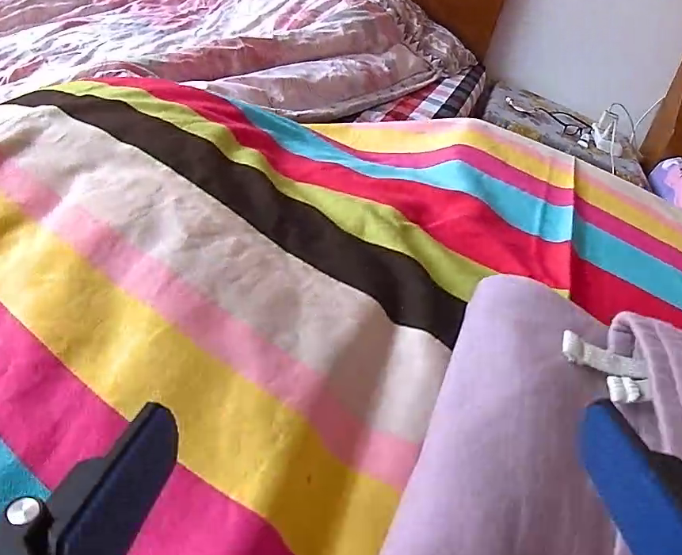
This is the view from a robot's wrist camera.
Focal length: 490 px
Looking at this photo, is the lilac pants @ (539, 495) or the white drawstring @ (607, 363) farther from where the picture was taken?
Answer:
The white drawstring
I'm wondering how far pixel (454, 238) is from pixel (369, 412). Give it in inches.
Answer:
6.2 inches
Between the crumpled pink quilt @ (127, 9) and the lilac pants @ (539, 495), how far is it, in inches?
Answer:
54.2 inches
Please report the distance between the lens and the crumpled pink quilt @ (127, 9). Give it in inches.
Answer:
42.4 inches
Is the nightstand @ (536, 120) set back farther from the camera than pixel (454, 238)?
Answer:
Yes
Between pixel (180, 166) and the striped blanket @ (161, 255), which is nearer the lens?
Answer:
The striped blanket @ (161, 255)
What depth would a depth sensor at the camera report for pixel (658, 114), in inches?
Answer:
50.6 inches
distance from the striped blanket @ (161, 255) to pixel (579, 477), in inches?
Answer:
8.4 inches
